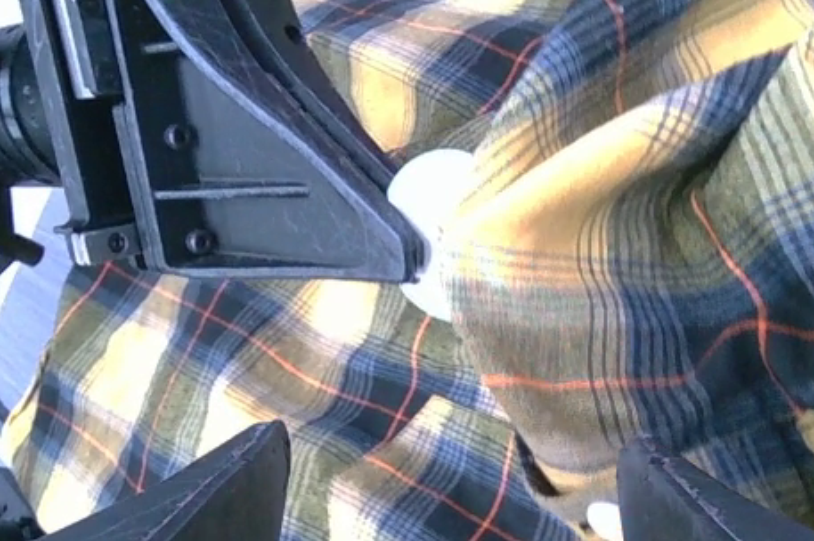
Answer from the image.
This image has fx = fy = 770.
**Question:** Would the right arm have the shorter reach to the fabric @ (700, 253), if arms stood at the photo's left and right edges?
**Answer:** yes

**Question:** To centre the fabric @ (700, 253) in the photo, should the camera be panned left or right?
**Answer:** right

